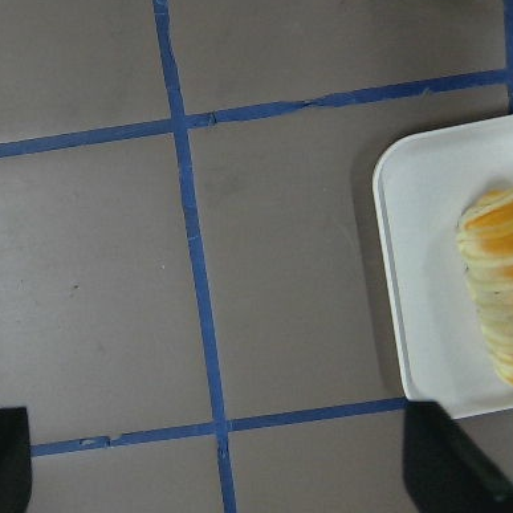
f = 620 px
Operator: In the gripper frame, where vertically is the plate at x=434, y=174 compared with the gripper's line of pointing?
Robot: up 4.1cm
Operator: How far is the plate at x=434, y=174 displaced sideways from the gripper fingers?
Robot: right 17.9cm
Operator: Along the approach direction, how far is the plate at x=434, y=174 past the fingertips?
Robot: 29.0cm
